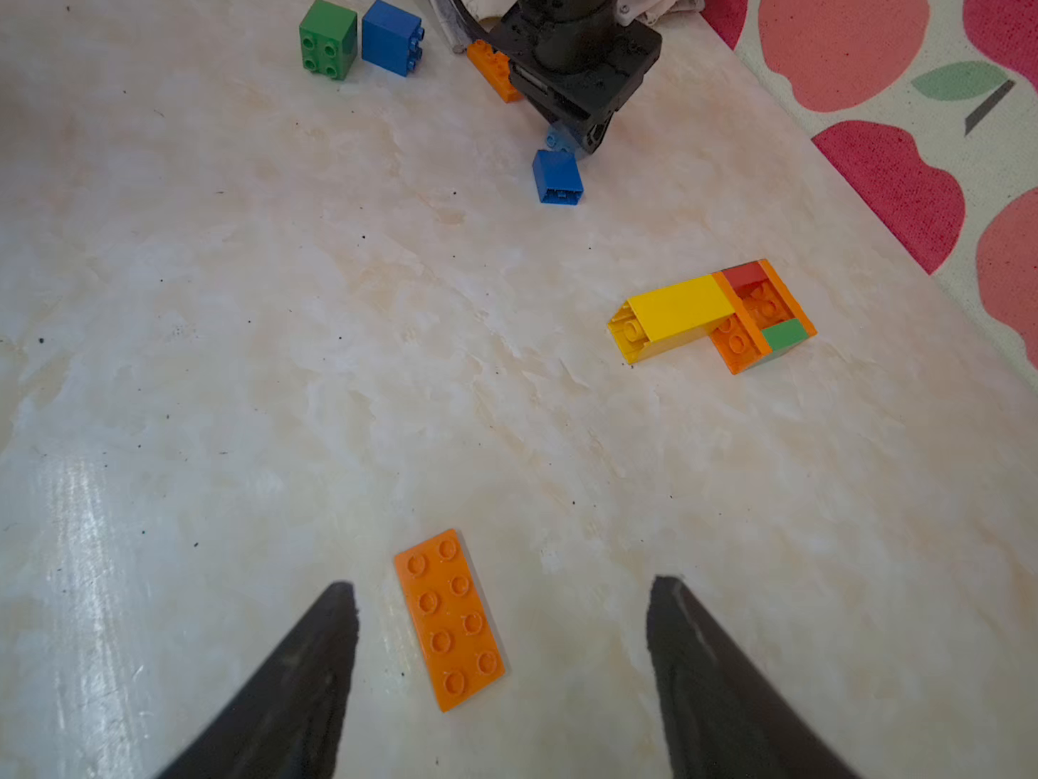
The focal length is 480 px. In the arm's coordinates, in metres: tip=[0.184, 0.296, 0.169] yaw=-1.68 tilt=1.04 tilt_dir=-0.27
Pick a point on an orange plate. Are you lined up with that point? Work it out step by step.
Orange plate: pixel (450, 619)
Going straight down, the gripper lands at: (415, 636)
Offset right in the image ~ 0.015 m
Offset up in the image ~ 0.006 m
Image right, in the arm's axes = (cos(yaw), sin(yaw)) = (cos(-1.68), sin(-1.68)) = (-0.109, -0.994)
Image up, in the arm's axes = (-sin(yaw), cos(yaw)) = (0.994, -0.109)
Move = offset right * image right + offset up * image up = 0.015 * (-0.109, -0.994) + 0.006 * (0.994, -0.109) = (0.004, -0.016) m
Goal = tip + move = (0.184, 0.296) + (0.004, -0.016) = (0.188, 0.280) m
Length of the move = sqrt(0.004**2 + (-0.016)**2) = 0.016 m
Lined up (within 0.02 m)? 0.016 < 0.02, so yes
